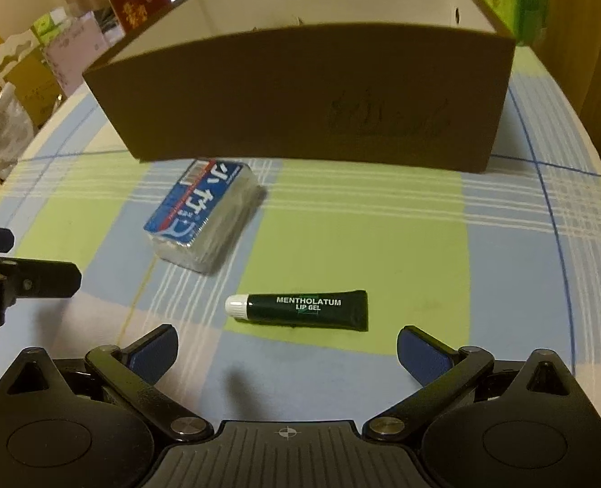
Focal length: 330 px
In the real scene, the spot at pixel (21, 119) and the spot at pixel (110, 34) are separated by fifty-eight centimetres, point to point.
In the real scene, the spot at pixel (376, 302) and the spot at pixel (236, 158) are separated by eighteen centimetres, point to point.
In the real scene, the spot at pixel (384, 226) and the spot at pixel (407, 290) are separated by five centimetres, point to point.
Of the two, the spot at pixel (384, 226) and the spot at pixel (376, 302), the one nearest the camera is the spot at pixel (376, 302).
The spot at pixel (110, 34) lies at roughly one hundred eleven centimetres from the camera.
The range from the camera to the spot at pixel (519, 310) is seventeen centimetres.
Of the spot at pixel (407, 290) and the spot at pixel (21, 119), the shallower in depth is the spot at pixel (407, 290).
